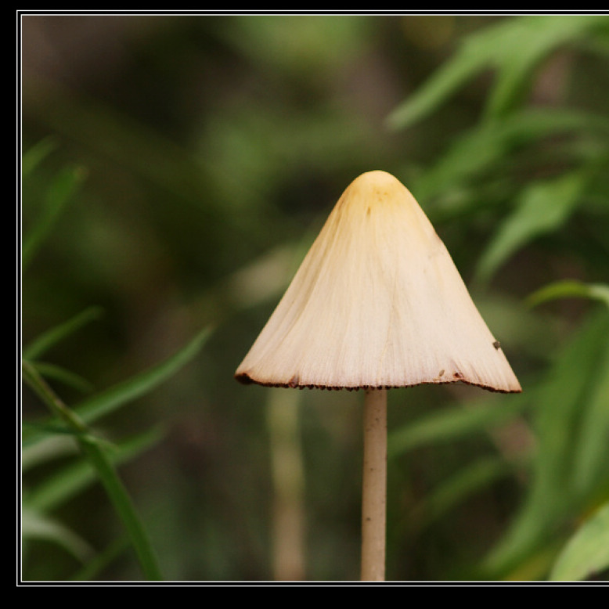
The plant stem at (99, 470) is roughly 0.2 centimeters across.
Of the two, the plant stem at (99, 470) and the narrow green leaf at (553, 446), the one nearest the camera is the plant stem.
